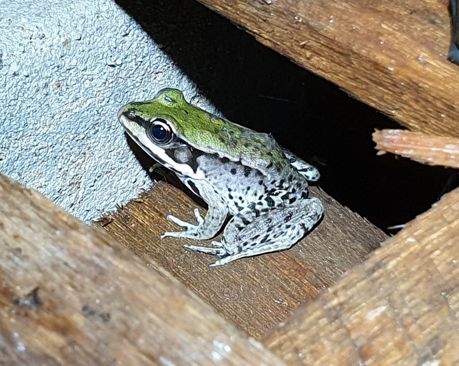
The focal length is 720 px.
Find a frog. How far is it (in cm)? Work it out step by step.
Location: (227, 177)
Edge pixels: (130, 102), (301, 237)
Size in pixels = sqrt((301 - 130)^2 + (237 - 102)^2) = 218 px
True size ≈ 6.7 cm
Distance from the camera = focal length * true size / size in pixels = 720 * 6.7 / 218 = 22.1 cm
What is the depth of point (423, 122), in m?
0.154
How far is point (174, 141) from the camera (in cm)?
21.5
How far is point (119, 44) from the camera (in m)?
0.195
